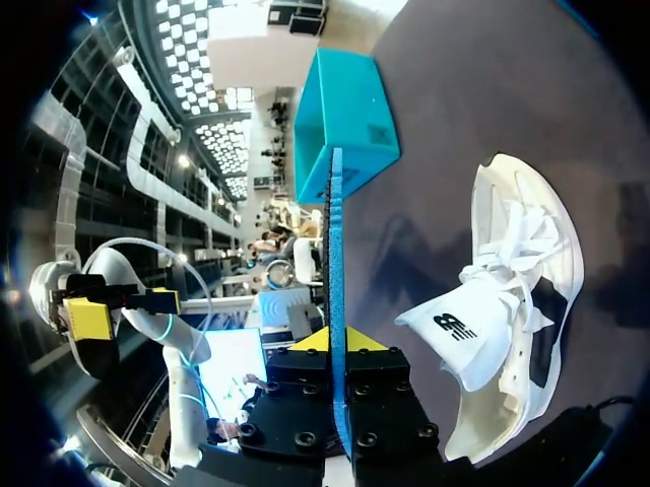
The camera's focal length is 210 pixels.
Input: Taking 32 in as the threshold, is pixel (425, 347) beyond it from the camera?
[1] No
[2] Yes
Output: [1]
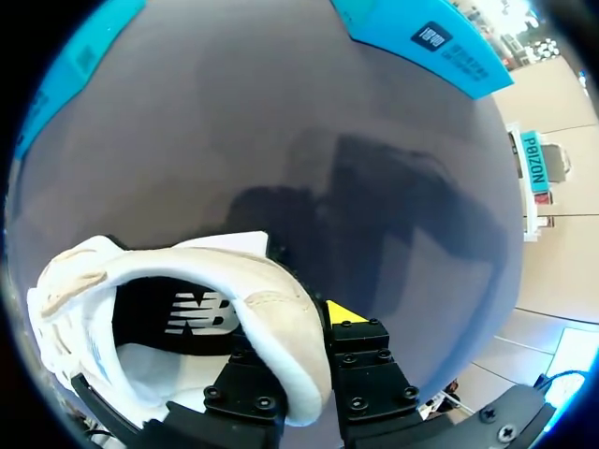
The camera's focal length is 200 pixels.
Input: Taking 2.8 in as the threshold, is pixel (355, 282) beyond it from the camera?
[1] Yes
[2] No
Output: [1]
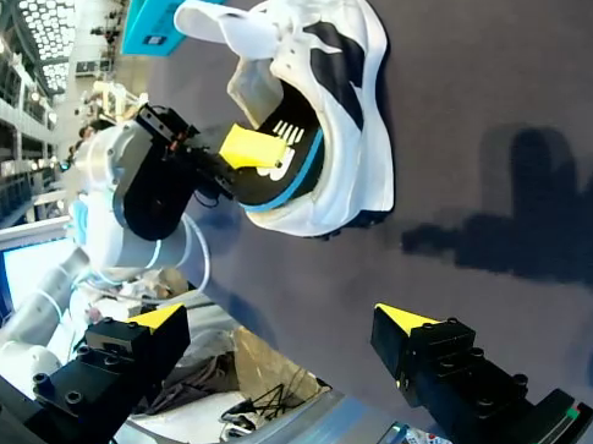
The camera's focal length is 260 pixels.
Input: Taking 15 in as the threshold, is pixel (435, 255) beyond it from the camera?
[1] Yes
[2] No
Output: [2]
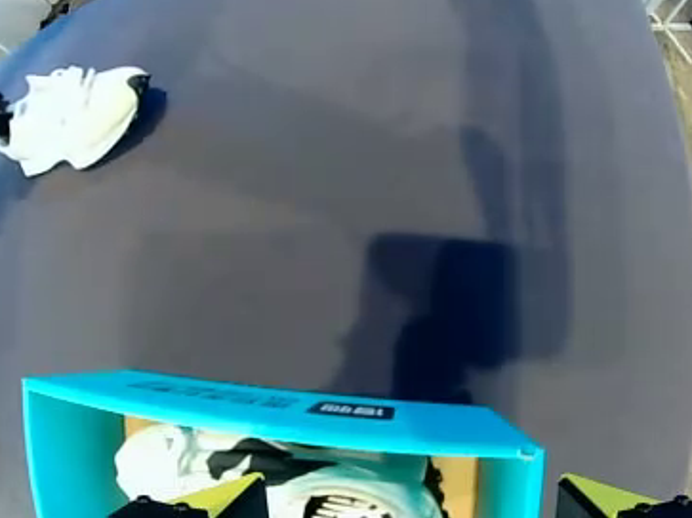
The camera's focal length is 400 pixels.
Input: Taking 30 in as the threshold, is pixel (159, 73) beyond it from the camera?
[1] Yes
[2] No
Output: [2]
